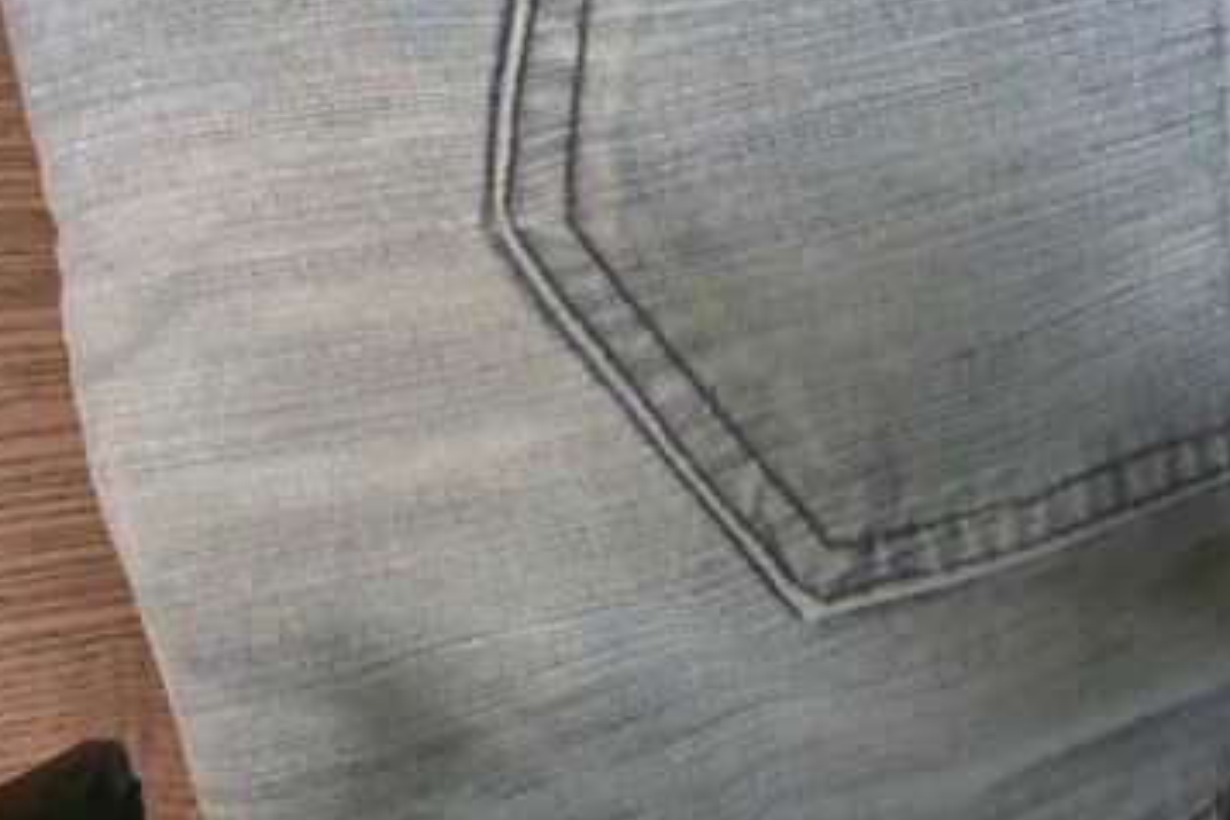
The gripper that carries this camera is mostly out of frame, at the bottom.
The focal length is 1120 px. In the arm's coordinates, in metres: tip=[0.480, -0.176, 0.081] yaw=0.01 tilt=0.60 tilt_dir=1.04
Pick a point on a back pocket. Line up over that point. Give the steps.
Back pocket: pixel (894, 229)
Spot straight below the gripper: (514, 645)
Error right in the picture ≈ 0.069 m
Error up in the picture ≈ 0.071 m
Picture right, in the arm's axes = (cos(yaw), sin(yaw)) = (cos(0.01), sin(0.01)) = (1.000, 0.010)
Picture up, in the arm's axes = (-sin(yaw), cos(yaw)) = (-0.010, 1.000)
Move = error right × picture right + error up × picture up = 0.069 × (1.000, 0.010) + 0.071 × (-0.010, 1.000) = (0.068, 0.072) m
Goal = tip + move = (0.480, -0.176) + (0.068, 0.072) = (0.548, -0.104) m
Distance to move = √(0.068² + 0.072²) = 0.099 m
Lined up before moving (within 0.02 m)? 0.099 ≥ 0.02, so no
